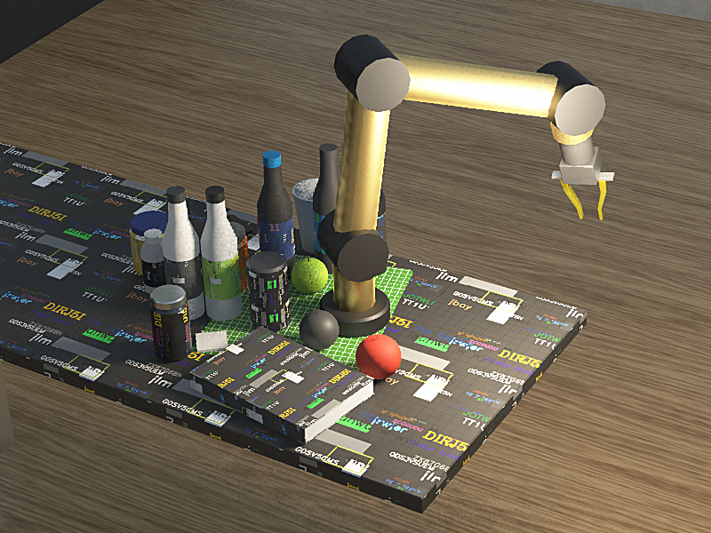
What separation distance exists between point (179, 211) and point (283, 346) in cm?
27.7

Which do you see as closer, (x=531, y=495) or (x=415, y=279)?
(x=415, y=279)

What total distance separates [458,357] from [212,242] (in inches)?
17.20

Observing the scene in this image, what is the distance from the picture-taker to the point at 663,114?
16.965 feet

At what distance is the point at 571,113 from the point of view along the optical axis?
2.581m

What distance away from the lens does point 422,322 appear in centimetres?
272.7

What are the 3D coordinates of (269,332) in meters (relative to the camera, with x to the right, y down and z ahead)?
(-0.138, 0.107, 2.661)

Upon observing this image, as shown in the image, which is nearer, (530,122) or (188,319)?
(188,319)

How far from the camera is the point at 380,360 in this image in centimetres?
255.3

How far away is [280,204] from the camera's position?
9.109 feet

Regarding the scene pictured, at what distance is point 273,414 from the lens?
247.4 centimetres

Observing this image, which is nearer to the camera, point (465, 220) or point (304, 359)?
point (304, 359)

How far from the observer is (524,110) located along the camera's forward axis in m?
2.585

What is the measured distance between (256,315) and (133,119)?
2653 mm

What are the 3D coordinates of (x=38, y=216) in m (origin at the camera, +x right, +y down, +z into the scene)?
(-0.588, -0.093, 3.068)

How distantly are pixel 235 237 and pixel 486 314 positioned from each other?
434 millimetres

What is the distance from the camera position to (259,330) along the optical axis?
2668mm
